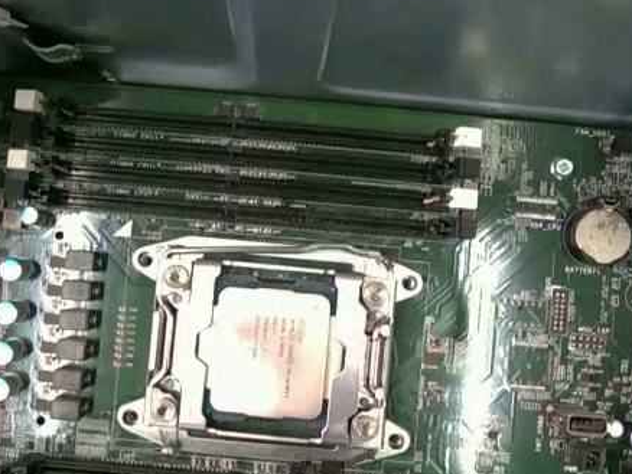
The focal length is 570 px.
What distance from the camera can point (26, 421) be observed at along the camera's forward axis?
0.195 meters

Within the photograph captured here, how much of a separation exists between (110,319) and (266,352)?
0.189ft

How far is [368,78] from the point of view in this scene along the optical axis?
7.63 inches

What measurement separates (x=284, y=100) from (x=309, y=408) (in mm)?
110

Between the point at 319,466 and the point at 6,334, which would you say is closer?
the point at 319,466

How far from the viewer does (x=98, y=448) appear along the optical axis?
196mm

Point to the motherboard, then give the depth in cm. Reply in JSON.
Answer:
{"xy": [515, 342], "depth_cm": 20.9}

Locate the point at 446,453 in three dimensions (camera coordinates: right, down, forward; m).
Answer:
(0.047, 0.077, 0.204)

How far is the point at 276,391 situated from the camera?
19.4cm

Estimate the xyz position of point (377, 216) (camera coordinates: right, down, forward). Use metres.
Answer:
(0.022, -0.007, 0.207)

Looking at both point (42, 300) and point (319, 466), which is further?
point (42, 300)

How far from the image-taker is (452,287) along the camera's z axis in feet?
0.685

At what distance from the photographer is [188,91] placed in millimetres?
210

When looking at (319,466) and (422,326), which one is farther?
(422,326)

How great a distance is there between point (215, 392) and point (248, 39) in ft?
0.377

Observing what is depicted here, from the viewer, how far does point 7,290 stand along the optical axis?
0.649ft

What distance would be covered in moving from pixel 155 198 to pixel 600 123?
0.164 meters

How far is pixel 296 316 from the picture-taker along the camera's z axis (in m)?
0.196
